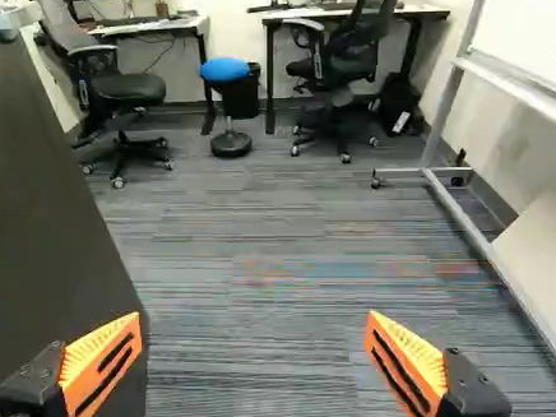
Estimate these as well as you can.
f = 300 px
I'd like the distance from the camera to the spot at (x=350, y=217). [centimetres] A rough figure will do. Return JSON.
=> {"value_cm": 171}
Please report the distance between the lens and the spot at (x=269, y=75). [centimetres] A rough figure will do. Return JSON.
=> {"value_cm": 274}
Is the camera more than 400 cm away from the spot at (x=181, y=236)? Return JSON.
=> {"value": false}
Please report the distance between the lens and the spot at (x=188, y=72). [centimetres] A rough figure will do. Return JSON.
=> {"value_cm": 293}
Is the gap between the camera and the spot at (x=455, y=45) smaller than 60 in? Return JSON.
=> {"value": false}
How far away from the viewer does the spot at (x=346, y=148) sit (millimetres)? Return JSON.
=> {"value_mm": 2273}
